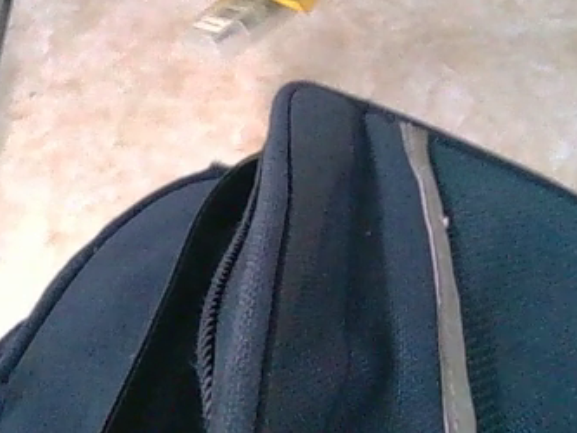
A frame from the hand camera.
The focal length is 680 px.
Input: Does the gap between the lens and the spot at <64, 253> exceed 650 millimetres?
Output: No
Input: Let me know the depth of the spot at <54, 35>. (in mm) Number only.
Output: 548
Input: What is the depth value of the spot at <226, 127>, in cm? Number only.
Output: 46
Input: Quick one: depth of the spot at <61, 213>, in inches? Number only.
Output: 16
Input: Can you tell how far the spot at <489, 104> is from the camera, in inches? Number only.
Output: 19
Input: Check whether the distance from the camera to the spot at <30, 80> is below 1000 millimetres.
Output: Yes
